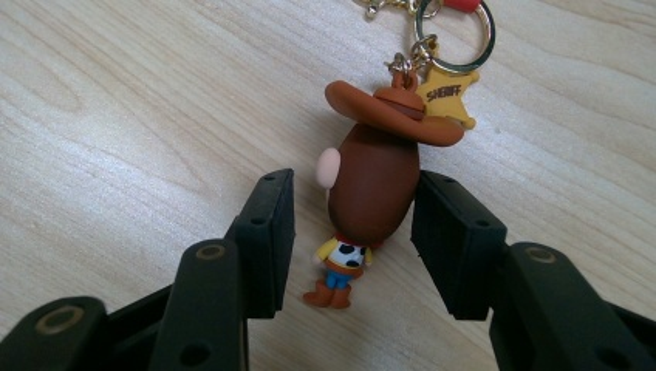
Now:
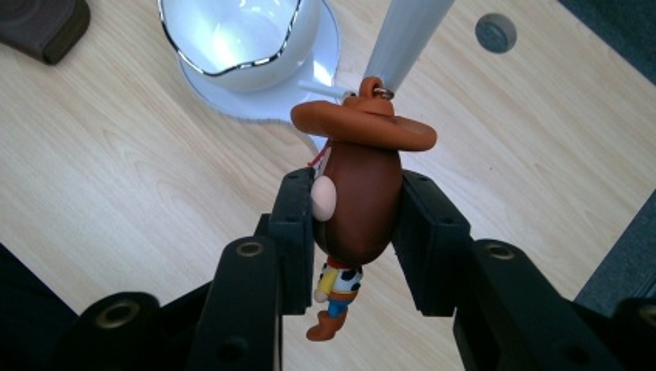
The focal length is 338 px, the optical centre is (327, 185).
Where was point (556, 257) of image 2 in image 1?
out of view
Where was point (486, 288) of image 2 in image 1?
on the gripper
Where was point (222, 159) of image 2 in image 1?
out of view
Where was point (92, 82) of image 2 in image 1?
out of view
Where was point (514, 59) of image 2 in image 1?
out of view
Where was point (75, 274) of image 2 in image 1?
out of view
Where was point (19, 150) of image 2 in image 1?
out of view
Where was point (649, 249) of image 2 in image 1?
out of view
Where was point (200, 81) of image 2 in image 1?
out of view
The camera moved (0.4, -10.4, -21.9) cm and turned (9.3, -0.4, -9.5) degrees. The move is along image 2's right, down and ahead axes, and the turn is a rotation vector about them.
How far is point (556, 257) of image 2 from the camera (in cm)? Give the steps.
In image 1: out of view, so can't triangulate
Estimated depth ≈ 35.9 cm
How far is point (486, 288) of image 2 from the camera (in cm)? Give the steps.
In image 1: it moves with the camera, so can't triangulate
Estimated depth ≈ 6.3 cm
